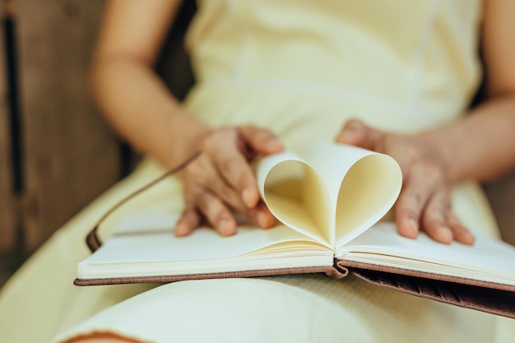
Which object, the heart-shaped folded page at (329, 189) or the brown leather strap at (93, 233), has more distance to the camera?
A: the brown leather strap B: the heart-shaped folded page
A
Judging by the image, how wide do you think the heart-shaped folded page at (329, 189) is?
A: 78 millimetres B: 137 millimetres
A
